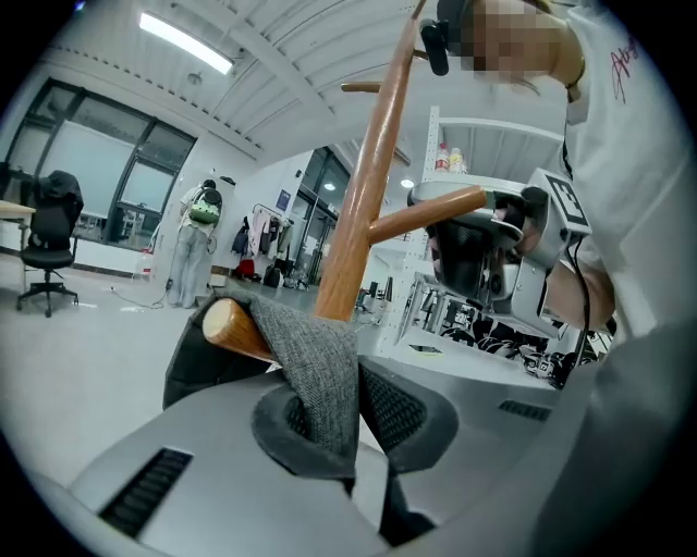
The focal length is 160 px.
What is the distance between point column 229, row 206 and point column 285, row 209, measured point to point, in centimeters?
144.8
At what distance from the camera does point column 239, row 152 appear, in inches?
89.6
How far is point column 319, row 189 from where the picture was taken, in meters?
4.487
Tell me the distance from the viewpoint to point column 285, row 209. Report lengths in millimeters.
3513
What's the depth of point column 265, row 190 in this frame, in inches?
116.3
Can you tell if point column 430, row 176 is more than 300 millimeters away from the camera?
yes
